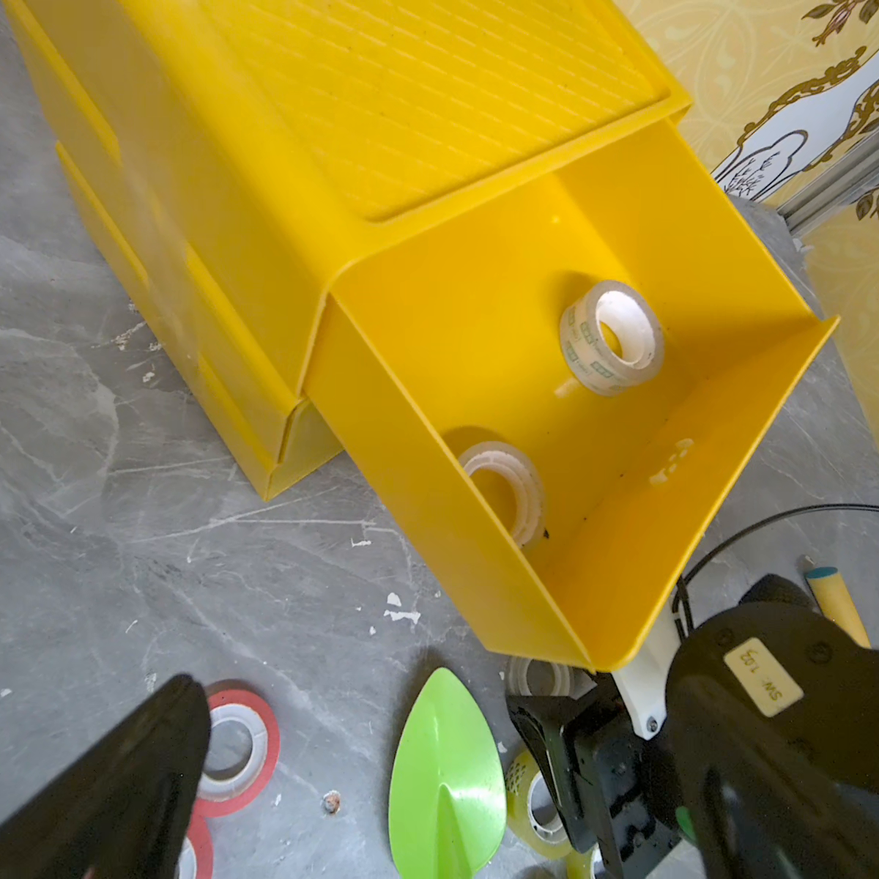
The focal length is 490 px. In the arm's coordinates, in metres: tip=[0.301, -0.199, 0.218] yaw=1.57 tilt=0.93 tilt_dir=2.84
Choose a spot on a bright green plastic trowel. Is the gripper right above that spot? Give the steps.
Bright green plastic trowel: pixel (445, 782)
Going straight down, the gripper lands at: (294, 669)
Offset right in the picture: about 0.091 m
Offset up in the picture: about -0.057 m
Picture right, in the arm's axes = (cos(yaw), sin(yaw)) = (cos(1.57), sin(1.57)) = (0.001, 1.000)
Picture up, in the arm's axes = (-sin(yaw), cos(yaw)) = (-1.000, 0.001)
Move = offset right * picture right + offset up * picture up = 0.091 * (0.001, 1.000) + (-0.057) * (-1.000, 0.001) = (0.057, 0.091) m
Target = tip + move = (0.301, -0.199) + (0.057, 0.091) = (0.358, -0.108) m
Distance to move = sqrt(0.057^2 + 0.091^2) = 0.107 m
Lined up (within 0.02 m)? 0.107 >= 0.02, so no
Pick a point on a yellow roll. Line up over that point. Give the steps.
Yellow roll: pixel (548, 840)
Going straight down, the gripper lands at: (294, 669)
Offset right in the picture: about 0.149 m
Offset up in the picture: about -0.086 m
Picture right, in the arm's axes = (cos(yaw), sin(yaw)) = (cos(1.57), sin(1.57)) = (0.001, 1.000)
Picture up, in the arm's axes = (-sin(yaw), cos(yaw)) = (-1.000, 0.001)
Move = offset right * picture right + offset up * picture up = 0.149 * (0.001, 1.000) + (-0.086) * (-1.000, 0.001) = (0.086, 0.149) m
Target = tip + move = (0.301, -0.199) + (0.086, 0.149) = (0.387, -0.050) m
Distance to move = sqrt(0.086^2 + 0.149^2) = 0.172 m
Lined up before moving (within 0.02 m)? 0.172 >= 0.02, so no
